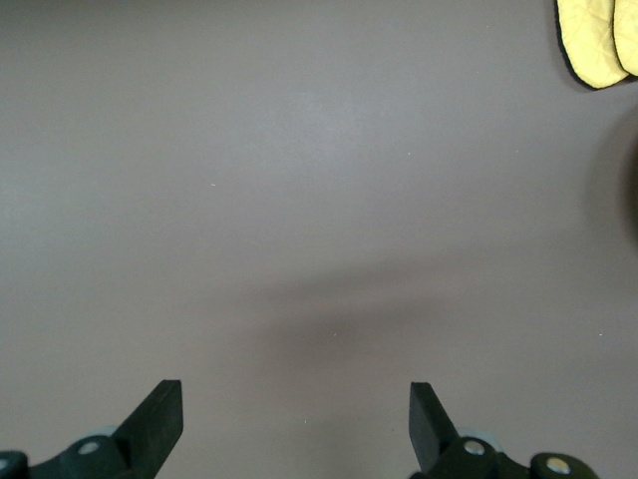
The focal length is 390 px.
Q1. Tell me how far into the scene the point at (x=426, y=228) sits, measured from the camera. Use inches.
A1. 21.5

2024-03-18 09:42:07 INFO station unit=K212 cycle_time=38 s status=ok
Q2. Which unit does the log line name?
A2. The log line names unit K212.

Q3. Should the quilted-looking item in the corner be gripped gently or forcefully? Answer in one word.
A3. Gently

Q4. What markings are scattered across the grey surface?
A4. The grey surface has a few tiny pale specks on it.

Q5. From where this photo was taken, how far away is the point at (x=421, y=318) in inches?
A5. 22.3

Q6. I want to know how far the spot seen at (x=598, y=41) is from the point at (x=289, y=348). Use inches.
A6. 22.9

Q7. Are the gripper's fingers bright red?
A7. No, the gripper's fingers are black.

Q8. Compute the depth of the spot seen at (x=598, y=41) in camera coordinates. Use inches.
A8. 19.0

